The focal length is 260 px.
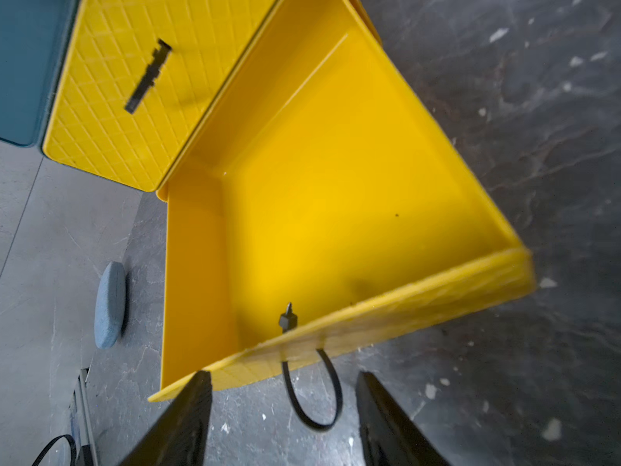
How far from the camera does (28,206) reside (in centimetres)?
45.3

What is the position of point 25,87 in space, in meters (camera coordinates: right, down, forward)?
(-0.153, -0.073, 0.126)

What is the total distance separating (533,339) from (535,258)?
28 mm

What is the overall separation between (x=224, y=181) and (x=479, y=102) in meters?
0.221

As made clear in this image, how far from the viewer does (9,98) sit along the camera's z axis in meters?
0.126

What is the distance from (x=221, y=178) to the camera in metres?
0.272

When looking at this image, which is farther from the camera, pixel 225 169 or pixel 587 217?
pixel 225 169

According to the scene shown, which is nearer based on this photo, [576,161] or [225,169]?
[576,161]

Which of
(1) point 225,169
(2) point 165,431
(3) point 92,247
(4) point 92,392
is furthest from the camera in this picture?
(3) point 92,247

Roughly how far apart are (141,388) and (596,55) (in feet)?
1.450

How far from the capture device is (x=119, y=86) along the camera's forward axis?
0.459 ft

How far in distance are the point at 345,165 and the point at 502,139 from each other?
0.262 feet

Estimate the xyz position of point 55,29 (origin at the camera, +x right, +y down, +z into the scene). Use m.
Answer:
(-0.123, -0.092, 0.114)

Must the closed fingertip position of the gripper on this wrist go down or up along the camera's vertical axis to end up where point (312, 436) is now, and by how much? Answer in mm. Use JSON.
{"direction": "down", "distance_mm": 54}

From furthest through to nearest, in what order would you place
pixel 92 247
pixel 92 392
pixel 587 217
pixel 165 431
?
pixel 92 247
pixel 92 392
pixel 587 217
pixel 165 431

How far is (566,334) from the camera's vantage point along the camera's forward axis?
97 millimetres

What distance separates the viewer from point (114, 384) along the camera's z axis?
36.6 centimetres

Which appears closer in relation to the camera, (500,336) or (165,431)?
(165,431)

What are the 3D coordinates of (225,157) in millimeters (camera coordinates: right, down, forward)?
(-87, -71, 258)

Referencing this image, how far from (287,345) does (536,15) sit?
172 mm

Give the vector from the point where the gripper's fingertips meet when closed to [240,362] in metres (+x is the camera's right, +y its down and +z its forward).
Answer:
(-0.021, -0.001, 0.010)

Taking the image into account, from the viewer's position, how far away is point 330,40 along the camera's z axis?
198mm

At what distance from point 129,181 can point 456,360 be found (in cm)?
22.8

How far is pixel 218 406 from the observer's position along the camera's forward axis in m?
0.201

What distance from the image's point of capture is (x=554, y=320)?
0.099 m

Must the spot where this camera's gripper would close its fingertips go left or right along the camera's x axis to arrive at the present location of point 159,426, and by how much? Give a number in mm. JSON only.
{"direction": "left", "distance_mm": 31}

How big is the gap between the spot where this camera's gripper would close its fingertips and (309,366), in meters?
0.067
